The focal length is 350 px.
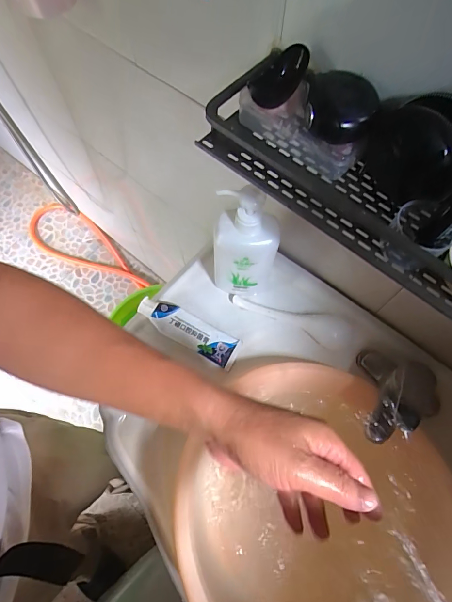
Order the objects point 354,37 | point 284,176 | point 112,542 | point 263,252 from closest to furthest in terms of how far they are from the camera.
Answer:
point 284,176 < point 263,252 < point 354,37 < point 112,542

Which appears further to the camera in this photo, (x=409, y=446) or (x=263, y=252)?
(x=409, y=446)

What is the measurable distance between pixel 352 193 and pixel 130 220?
3.212 feet

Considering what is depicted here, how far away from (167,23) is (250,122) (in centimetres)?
20.2

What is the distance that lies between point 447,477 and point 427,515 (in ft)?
0.211

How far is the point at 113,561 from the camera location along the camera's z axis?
1.020m

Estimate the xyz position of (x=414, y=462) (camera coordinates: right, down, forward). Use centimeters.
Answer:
(29.2, 25.0, 54.0)

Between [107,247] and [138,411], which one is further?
[107,247]

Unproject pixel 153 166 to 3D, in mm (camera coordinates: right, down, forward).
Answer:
(-167, -310, 801)

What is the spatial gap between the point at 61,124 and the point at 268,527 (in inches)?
41.87

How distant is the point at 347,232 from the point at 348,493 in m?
0.210

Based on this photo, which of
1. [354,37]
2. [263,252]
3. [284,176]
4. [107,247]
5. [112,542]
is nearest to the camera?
[284,176]

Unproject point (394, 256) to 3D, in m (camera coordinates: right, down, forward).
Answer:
(0.147, -0.039, 0.305)

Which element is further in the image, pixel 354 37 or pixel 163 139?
pixel 163 139

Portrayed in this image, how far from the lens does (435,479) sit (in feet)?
1.723

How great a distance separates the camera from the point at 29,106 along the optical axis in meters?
1.010

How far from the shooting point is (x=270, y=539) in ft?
1.567

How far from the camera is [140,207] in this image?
100.9 cm

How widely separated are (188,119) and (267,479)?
538mm

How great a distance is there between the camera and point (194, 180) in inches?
30.17

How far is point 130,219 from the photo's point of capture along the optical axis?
46.18 inches

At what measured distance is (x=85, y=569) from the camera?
1005 millimetres

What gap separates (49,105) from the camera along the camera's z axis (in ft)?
2.979
